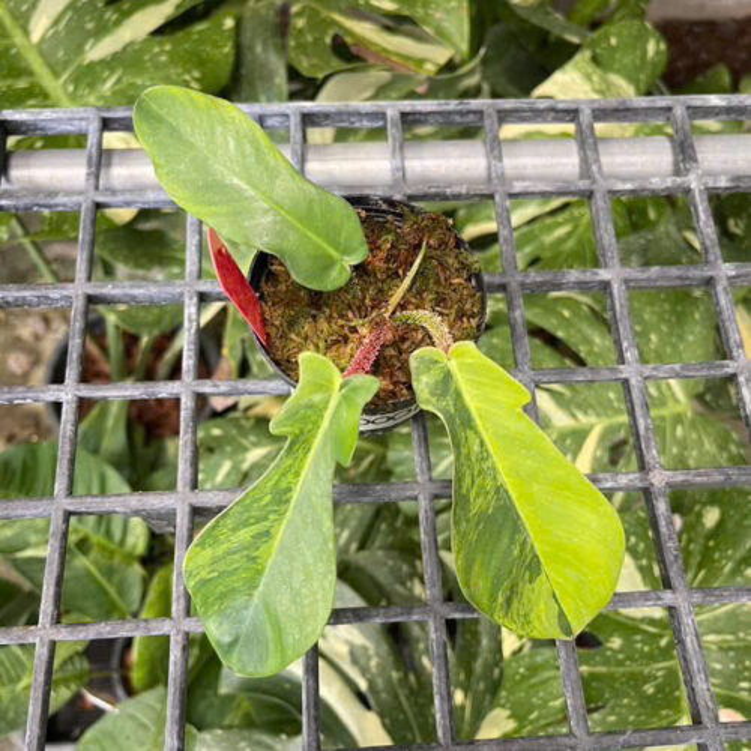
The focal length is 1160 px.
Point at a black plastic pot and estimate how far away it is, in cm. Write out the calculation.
Location: (373, 211)
Edge pixels: (367, 196), (370, 430)
Size in pixels = √((370 - 367)² + (430 - 196)²) = 234 px
Physical size ≈ 10.7 cm
Distance = focal length × physical size / size in pixels = 1160 × 10.7 / 234 = 53.0 cm
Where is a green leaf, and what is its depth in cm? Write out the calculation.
Location: (281, 533)
Edge pixels: (233, 669), (335, 368)
Size in pixels = √((335 - 233)² + (669 - 368)²) = 318 px
Physical size ≈ 11.8 cm
Distance = focal length × physical size / size in pixels = 1160 × 11.8 / 318 = 43.0 cm
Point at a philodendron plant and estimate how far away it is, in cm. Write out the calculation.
Location: (287, 511)
Edge pixels: (152, 92), (517, 633)
Size in pixels = √((517 - 152)² + (633 - 92)²) = 653 px
Physical size ≈ 25.1 cm
Distance = focal length × physical size / size in pixels = 1160 × 25.1 / 653 = 44.6 cm
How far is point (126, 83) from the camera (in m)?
0.76
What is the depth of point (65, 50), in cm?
76.1
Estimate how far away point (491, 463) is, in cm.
44.7
